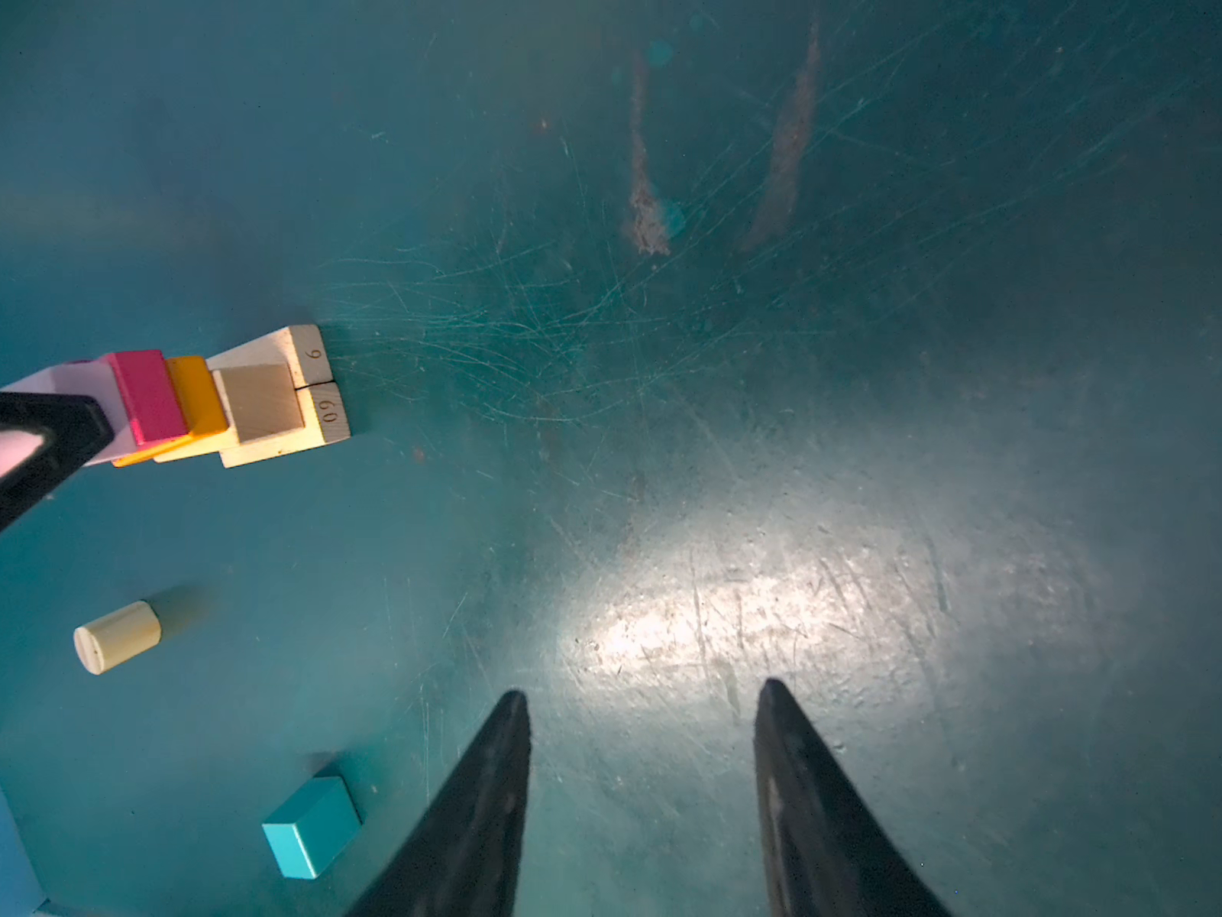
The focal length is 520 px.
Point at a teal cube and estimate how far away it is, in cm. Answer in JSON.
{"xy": [311, 826], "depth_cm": 27.3}
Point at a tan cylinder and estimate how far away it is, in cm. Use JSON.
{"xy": [117, 635], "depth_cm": 31.6}
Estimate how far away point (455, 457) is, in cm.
22.0
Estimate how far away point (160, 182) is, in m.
0.26
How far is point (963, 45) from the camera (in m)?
0.13
